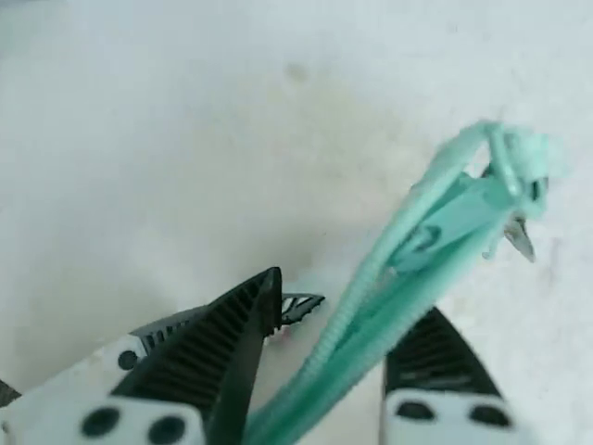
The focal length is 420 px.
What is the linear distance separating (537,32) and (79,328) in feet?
1.250

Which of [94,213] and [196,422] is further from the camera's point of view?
[94,213]

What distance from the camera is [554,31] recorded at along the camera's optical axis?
0.873ft

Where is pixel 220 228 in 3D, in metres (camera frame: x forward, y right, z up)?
(0.303, -0.061, -0.004)

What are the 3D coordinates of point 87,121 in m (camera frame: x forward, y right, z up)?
(0.323, -0.167, 0.078)

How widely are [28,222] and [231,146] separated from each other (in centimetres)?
17.5

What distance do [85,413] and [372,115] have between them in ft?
0.830

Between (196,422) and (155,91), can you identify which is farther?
(155,91)

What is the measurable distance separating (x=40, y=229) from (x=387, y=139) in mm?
273

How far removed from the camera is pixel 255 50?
302 mm

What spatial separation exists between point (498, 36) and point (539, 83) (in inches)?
1.59

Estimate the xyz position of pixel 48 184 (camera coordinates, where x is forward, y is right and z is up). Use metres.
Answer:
(0.327, -0.199, 0.029)

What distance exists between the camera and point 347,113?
290 mm

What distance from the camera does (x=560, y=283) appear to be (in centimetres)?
26.6

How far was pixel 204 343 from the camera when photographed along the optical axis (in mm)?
98

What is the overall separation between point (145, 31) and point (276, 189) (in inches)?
6.23

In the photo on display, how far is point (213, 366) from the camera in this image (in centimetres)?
9.1

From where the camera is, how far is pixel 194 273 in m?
0.305

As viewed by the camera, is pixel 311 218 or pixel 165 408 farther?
pixel 311 218

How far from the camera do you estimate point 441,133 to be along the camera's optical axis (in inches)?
10.95

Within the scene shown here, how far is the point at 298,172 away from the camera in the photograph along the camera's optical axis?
0.968ft
